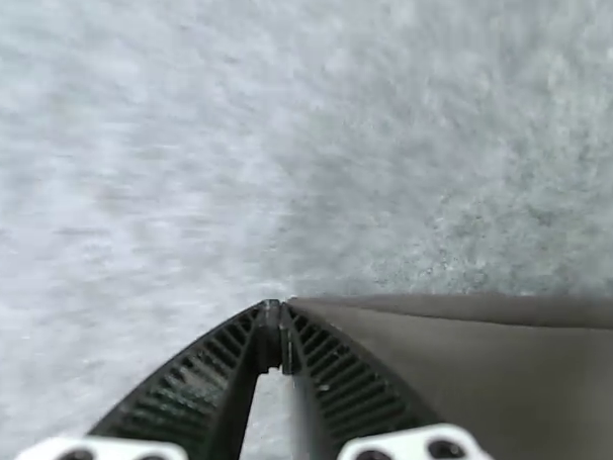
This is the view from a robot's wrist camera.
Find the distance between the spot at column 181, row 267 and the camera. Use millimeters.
approx. 140 mm
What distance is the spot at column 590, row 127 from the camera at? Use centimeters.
approx. 13.1 cm
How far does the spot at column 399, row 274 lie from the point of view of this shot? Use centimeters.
approx. 14.1 cm
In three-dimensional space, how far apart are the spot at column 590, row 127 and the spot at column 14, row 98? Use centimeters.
approx. 16.1 cm
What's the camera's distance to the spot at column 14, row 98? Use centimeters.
approx. 12.7 cm
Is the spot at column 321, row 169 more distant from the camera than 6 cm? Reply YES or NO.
YES
